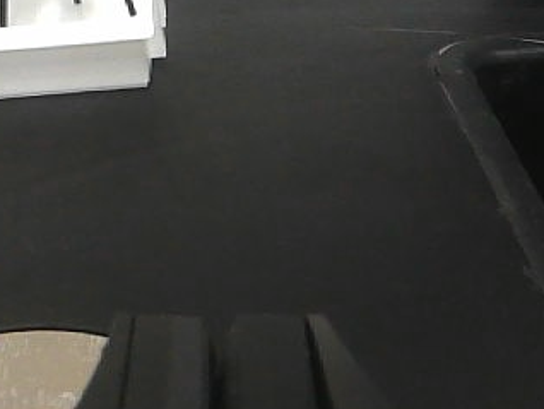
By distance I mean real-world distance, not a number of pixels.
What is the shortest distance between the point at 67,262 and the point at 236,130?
16.2 cm

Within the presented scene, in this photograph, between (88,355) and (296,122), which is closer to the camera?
(88,355)

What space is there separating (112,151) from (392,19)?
273 millimetres

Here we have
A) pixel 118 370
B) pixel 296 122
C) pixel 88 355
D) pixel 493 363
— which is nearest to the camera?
pixel 118 370

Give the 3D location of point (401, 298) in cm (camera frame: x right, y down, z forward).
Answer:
(6.8, 4.9, 45.7)

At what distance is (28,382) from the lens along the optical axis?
14.46 inches

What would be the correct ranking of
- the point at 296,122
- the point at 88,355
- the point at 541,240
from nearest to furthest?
1. the point at 88,355
2. the point at 541,240
3. the point at 296,122

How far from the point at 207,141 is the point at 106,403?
1.606 ft

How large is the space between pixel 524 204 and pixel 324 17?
0.277 m

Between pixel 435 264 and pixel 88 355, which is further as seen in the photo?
pixel 435 264

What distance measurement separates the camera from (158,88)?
64.0cm

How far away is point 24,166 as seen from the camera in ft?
1.859

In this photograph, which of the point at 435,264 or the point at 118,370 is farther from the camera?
the point at 435,264

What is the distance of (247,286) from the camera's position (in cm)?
46.8

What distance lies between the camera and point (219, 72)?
654mm

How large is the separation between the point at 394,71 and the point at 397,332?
10.38 inches

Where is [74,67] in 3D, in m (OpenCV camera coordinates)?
(-0.148, -0.102, 0.622)

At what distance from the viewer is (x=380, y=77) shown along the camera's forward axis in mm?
634

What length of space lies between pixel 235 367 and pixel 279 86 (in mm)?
540

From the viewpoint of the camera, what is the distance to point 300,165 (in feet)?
1.817

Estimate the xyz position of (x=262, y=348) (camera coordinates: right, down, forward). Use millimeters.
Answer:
(-1, 18, 109)

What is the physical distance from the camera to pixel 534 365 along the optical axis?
42.0 cm

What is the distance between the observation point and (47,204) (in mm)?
534
